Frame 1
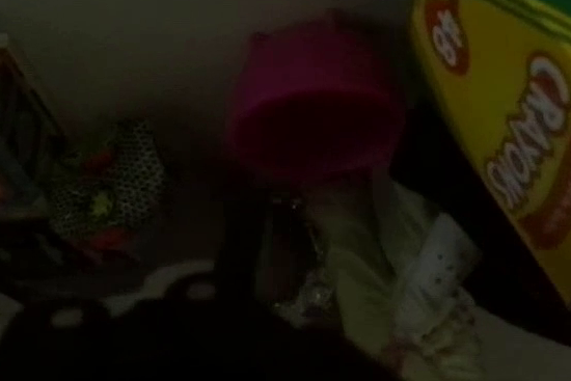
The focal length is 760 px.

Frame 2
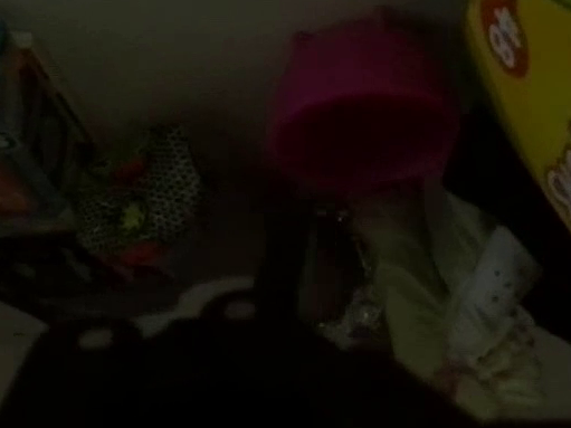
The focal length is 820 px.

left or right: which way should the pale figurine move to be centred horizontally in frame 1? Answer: Left.
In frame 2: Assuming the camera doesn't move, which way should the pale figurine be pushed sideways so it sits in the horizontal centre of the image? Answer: Left.
